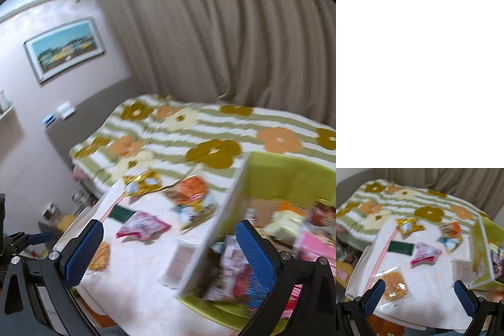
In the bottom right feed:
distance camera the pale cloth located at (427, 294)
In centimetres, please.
26.3 centimetres.
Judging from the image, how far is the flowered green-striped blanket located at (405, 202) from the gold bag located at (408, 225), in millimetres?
646 millimetres.
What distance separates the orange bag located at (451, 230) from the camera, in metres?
0.302 metres.
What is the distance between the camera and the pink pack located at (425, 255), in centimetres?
26.6 centimetres.
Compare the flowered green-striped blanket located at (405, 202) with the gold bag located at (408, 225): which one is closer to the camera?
The gold bag.
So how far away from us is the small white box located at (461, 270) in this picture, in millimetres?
283 millimetres.
